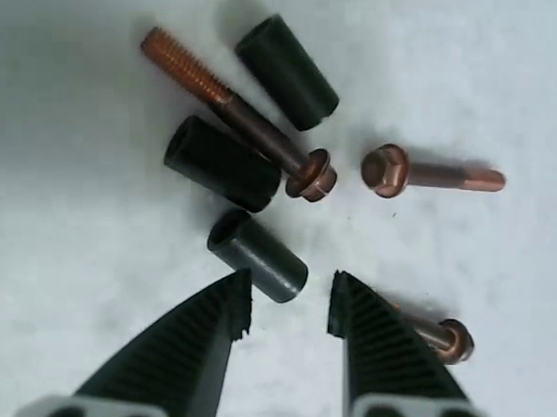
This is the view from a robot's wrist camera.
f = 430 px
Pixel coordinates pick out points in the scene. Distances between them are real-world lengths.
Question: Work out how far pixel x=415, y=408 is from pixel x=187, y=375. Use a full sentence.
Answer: The real-world distance between pixel x=415, y=408 and pixel x=187, y=375 is approximately 44 millimetres.

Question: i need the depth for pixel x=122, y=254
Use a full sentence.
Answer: The camera is separated from pixel x=122, y=254 by 139 millimetres.

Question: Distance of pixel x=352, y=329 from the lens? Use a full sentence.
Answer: The estimated depth of pixel x=352, y=329 from the camera is 103 millimetres.

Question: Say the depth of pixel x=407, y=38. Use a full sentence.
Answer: The depth at pixel x=407, y=38 is 167 millimetres.

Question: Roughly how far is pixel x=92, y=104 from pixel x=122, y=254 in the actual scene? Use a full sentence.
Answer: Pixel x=92, y=104 and pixel x=122, y=254 are 47 millimetres apart.

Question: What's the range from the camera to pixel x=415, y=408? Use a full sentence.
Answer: Pixel x=415, y=408 sits 77 millimetres from the camera.

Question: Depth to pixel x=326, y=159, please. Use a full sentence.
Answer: The z-distance from the camera to pixel x=326, y=159 is 149 millimetres.

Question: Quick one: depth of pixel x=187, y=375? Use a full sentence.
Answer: The range from the camera to pixel x=187, y=375 is 88 millimetres.

